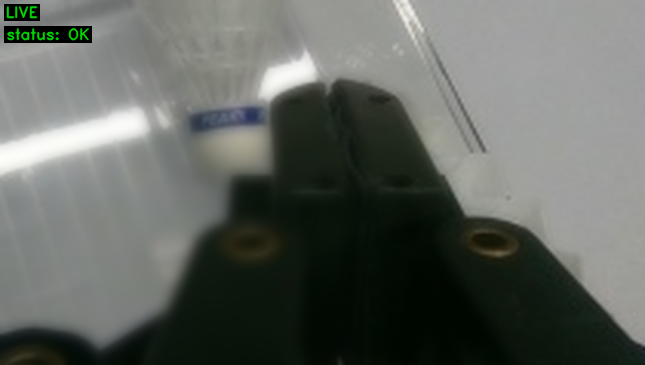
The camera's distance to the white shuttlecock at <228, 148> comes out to 21.3 cm.
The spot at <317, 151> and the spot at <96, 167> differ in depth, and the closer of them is the spot at <317, 151>.
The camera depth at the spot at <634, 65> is 29.9 cm.
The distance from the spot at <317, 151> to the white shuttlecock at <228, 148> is 11.9 cm.
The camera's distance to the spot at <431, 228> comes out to 8.9 cm.
